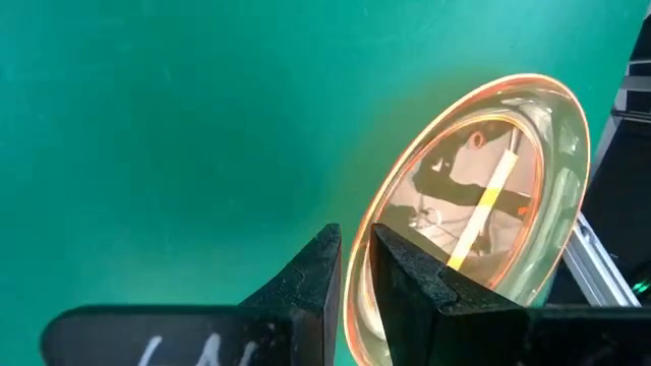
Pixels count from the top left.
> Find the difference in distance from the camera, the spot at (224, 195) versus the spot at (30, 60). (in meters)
0.029m
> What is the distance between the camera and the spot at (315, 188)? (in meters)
0.109m
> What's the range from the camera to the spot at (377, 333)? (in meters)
0.150m
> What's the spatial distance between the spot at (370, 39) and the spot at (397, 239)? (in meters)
0.061m
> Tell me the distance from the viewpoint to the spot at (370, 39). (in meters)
0.100m
